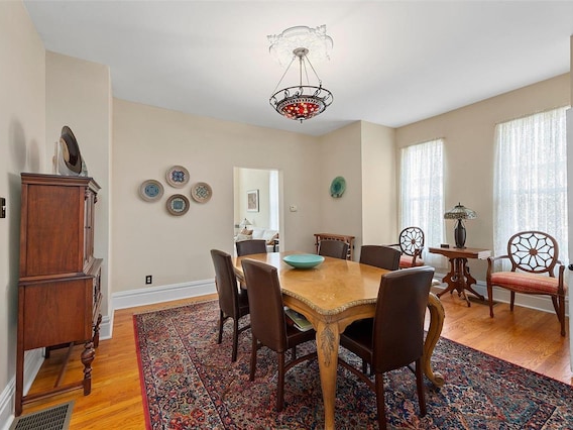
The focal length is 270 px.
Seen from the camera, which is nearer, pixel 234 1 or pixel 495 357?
pixel 234 1

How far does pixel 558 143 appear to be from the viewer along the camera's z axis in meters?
3.16

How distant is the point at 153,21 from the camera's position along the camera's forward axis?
6.93 ft

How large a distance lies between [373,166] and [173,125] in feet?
10.7

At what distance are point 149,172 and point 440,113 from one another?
4.43 metres

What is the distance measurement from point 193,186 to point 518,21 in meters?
3.93

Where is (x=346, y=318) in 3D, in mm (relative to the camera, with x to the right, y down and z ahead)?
(328, 568, 1497)

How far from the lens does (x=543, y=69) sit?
9.76 feet

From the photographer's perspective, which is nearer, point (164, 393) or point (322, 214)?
point (164, 393)

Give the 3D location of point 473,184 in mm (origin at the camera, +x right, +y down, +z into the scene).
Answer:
(2653, -438, 3919)

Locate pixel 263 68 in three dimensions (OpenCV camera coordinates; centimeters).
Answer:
(-24, -152, 280)

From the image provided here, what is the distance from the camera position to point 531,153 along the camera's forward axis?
3374mm

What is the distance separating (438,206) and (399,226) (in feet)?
2.49

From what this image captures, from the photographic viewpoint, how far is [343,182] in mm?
4849

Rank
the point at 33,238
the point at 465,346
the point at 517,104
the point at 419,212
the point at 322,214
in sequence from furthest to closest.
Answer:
1. the point at 322,214
2. the point at 419,212
3. the point at 517,104
4. the point at 465,346
5. the point at 33,238

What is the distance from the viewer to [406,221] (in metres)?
4.75

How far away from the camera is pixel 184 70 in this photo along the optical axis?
284 cm

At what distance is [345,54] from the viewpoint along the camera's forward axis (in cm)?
260

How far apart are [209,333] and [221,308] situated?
0.43 meters

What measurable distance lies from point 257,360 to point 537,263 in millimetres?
3400

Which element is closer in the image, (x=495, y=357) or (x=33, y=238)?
(x=33, y=238)

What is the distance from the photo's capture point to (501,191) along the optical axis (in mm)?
3628

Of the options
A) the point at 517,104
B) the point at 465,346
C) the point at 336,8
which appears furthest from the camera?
the point at 517,104
